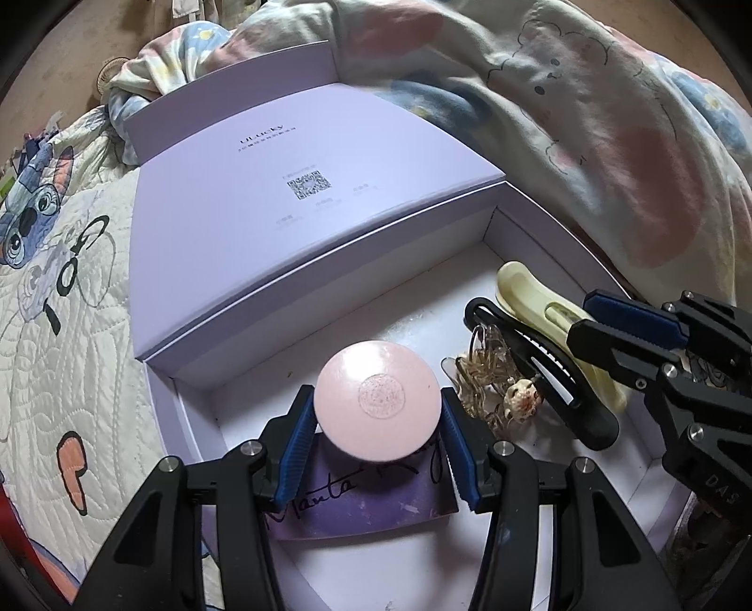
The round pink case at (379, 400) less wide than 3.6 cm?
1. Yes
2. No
2.
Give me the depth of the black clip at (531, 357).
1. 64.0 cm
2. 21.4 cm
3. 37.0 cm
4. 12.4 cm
4.
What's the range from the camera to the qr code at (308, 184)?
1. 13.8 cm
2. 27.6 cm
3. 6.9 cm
1.
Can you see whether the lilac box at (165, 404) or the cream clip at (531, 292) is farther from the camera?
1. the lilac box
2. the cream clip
2.
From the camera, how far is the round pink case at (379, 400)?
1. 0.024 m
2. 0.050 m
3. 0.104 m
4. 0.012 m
3.
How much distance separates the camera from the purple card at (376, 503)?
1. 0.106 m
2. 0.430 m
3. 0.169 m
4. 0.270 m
1.
